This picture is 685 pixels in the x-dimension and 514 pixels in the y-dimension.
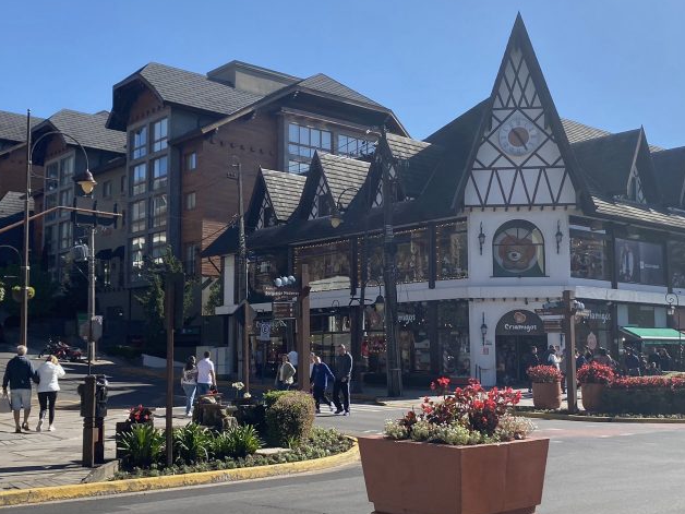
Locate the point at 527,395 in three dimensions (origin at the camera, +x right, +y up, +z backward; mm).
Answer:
(6696, -5030, -31330)

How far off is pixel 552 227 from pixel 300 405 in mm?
24013

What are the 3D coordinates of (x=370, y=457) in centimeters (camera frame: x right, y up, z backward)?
(18, -128, -544)

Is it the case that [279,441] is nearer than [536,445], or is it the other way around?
[536,445]

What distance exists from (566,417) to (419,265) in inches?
626

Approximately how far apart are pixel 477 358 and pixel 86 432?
24503mm

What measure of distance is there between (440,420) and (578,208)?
3251 centimetres

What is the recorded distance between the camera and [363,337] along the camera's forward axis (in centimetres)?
3858

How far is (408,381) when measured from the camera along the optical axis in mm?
36957

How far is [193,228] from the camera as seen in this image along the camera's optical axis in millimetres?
53810

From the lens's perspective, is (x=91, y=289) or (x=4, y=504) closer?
(x=4, y=504)

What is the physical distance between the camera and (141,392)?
99.4ft

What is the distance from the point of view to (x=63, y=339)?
6018 cm

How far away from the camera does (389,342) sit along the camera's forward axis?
2971 cm

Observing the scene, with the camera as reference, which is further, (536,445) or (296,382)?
(296,382)

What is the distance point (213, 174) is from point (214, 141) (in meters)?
2.04

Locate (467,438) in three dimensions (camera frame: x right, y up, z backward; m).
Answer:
(0.73, -1.07, -5.07)

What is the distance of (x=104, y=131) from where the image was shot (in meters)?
72.4

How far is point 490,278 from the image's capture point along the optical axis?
35756 millimetres

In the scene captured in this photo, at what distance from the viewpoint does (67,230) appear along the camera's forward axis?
6726cm

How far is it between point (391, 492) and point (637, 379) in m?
19.6

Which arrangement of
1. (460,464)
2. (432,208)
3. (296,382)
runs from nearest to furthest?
(460,464) → (296,382) → (432,208)

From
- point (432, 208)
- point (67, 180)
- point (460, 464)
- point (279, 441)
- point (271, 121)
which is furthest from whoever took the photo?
point (67, 180)
